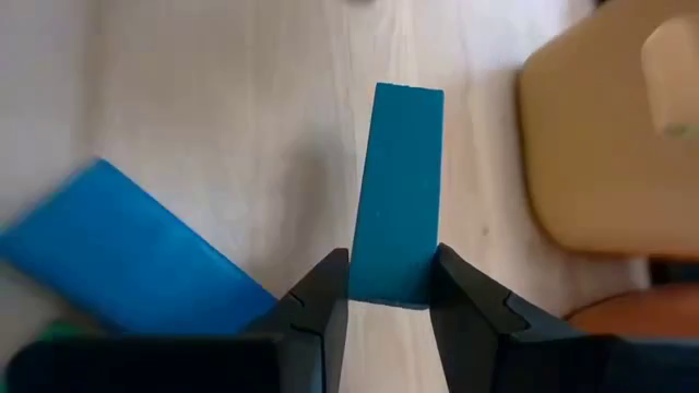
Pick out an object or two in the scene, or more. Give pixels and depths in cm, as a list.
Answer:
- blue bar [399, 223]: 10.1 cm

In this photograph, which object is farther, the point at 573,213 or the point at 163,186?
the point at 573,213

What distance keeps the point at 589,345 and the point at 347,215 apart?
0.362 ft

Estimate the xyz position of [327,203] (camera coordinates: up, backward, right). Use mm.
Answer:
(-3, -140, -10)

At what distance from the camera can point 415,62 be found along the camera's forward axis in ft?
0.622

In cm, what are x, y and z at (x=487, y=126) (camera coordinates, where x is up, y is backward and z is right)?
(4.5, -22.5, 8.6)

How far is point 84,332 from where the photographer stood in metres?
0.087

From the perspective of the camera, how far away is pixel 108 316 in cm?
8.1

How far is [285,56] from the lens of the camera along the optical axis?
0.139 m

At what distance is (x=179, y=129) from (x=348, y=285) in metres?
0.071

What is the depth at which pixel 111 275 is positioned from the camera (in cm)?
8.1

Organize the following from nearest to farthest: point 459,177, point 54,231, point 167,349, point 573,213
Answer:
point 167,349 → point 54,231 → point 459,177 → point 573,213

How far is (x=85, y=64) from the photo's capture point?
97mm

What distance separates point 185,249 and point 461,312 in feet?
0.228

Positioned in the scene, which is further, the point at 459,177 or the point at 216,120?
the point at 459,177

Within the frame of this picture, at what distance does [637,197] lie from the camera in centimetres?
18.8

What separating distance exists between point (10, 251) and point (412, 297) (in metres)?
0.091

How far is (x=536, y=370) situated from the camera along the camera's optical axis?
4.8cm
